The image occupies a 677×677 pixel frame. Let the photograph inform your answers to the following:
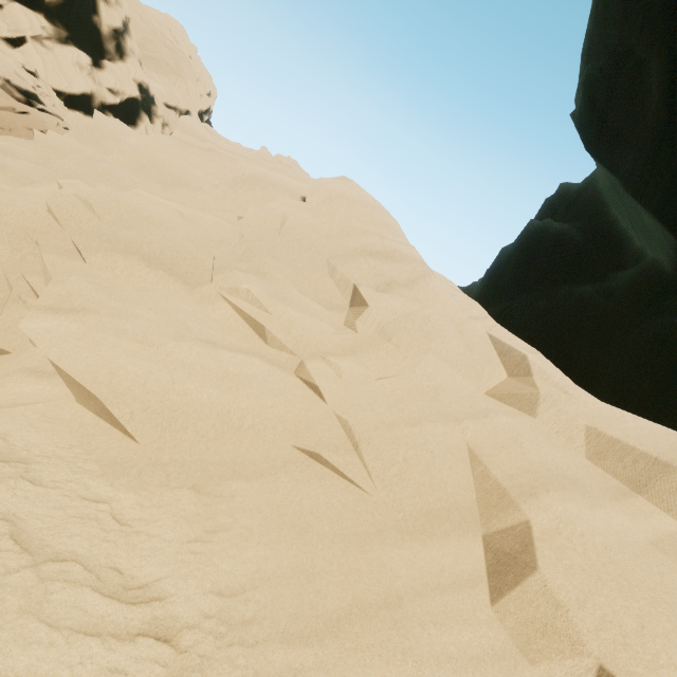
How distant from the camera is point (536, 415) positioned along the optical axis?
3.66m

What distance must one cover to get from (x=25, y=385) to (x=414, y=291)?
456cm

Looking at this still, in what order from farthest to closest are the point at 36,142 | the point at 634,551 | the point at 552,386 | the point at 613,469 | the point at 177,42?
the point at 177,42 > the point at 36,142 > the point at 552,386 > the point at 613,469 > the point at 634,551

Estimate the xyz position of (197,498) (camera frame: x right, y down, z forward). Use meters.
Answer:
(-1.07, 1.22, 2.57)

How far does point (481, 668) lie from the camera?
6.56 ft

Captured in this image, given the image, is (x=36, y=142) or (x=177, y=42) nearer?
(x=36, y=142)

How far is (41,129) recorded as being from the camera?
1761 cm

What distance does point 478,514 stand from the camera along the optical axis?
2.89 meters

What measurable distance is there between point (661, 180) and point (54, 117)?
2666 centimetres

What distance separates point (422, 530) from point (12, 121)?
25.1m

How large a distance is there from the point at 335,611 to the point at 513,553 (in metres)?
1.36

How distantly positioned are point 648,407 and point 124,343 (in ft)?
36.4

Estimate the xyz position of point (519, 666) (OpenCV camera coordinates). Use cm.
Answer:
(108, 196, 202)

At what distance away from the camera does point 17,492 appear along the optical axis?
2117 mm

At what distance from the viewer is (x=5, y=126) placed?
16.5 m

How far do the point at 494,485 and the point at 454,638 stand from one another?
1.21 metres

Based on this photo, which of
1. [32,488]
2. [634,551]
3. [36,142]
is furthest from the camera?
[36,142]

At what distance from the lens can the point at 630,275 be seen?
31.2 ft

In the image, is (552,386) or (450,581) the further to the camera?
(552,386)

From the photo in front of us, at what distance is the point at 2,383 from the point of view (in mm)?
3041

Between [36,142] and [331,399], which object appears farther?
[36,142]

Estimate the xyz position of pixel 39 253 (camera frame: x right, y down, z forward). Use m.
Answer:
(-3.31, -0.94, 3.75)

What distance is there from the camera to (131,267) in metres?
3.66
